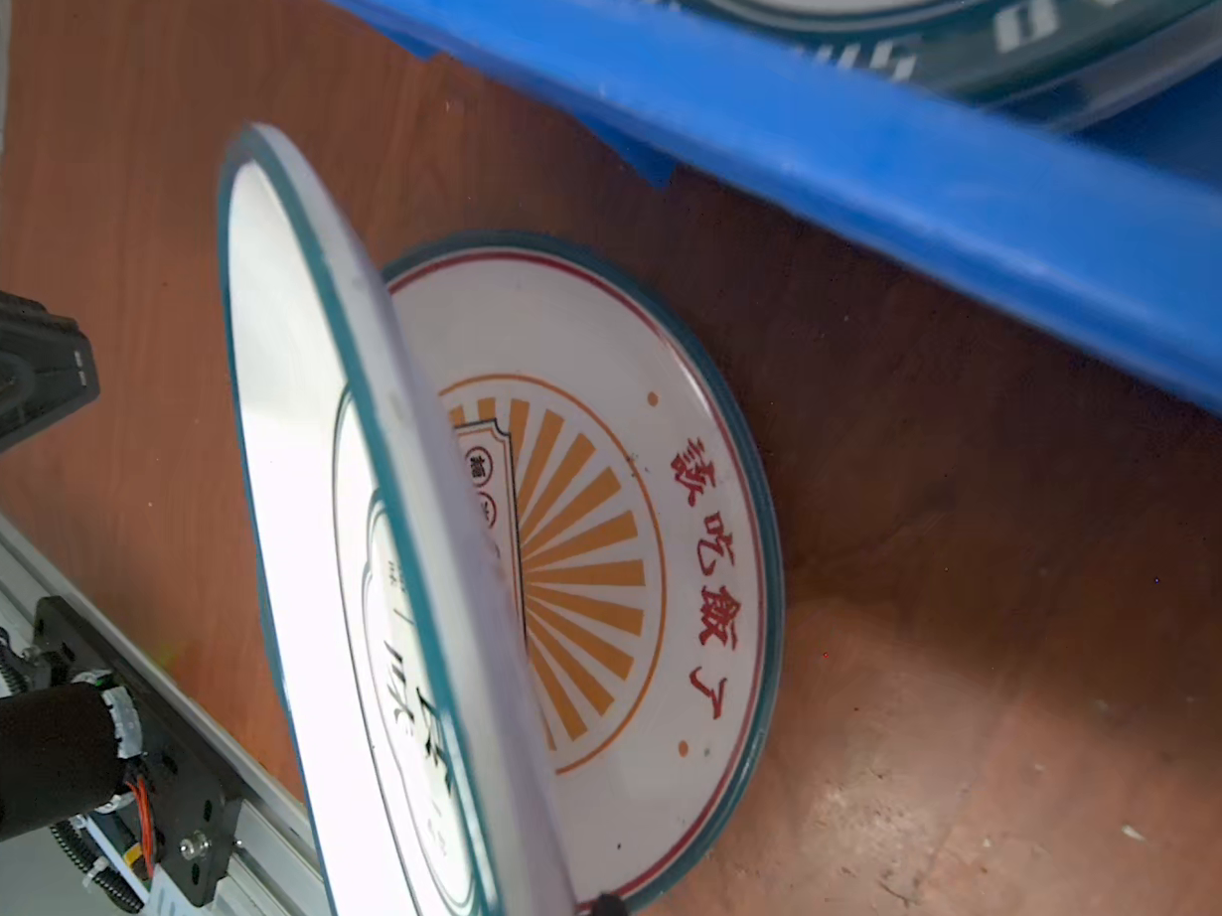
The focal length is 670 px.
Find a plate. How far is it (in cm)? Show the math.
Location: (609, 458)
Opposite edges: (531, 236), (717, 835)
Apparent size = √((717 - 531)² + (835 - 236)²) = 627 px
Real size ≈ 16.3 cm
Depth = focal length × real size / apparent size = 670 × 16.3 / 627 = 17.4 cm
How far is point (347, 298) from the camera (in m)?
0.069
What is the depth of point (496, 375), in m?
0.209
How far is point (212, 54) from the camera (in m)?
0.294
